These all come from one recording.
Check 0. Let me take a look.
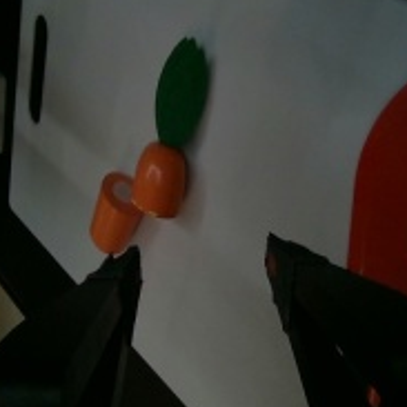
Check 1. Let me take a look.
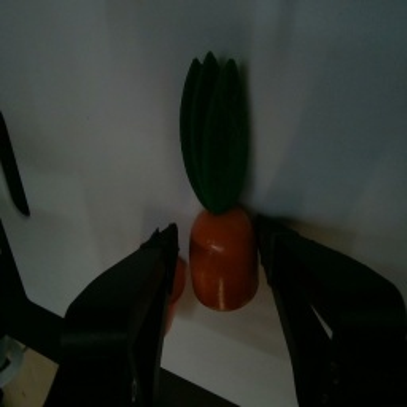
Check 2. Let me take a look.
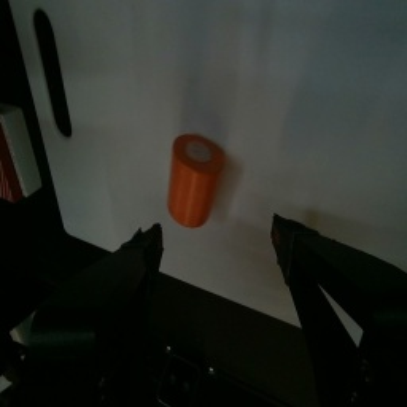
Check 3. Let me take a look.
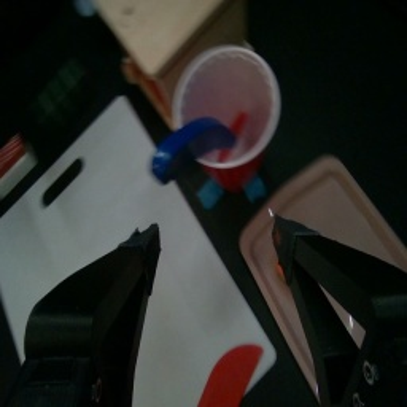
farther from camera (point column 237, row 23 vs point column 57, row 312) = point column 237, row 23
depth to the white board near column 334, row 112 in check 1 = 11.0 centimetres
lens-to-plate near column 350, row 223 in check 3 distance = 28.4 centimetres
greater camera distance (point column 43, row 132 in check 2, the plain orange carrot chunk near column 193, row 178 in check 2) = point column 43, row 132 in check 2
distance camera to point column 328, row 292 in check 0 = 9.7 centimetres
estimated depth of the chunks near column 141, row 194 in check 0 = 24.8 centimetres
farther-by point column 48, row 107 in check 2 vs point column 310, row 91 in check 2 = 9.6 centimetres
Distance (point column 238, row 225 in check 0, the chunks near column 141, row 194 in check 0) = 7.1 centimetres
